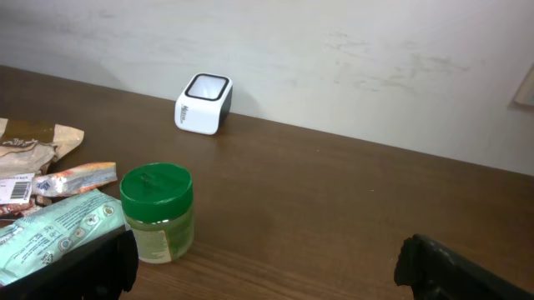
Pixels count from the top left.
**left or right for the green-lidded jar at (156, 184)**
Left, that's it.

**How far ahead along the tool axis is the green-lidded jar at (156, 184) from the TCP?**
5.8 inches forward.

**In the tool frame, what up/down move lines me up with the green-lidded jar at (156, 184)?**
The gripper should go 2.6 inches down.

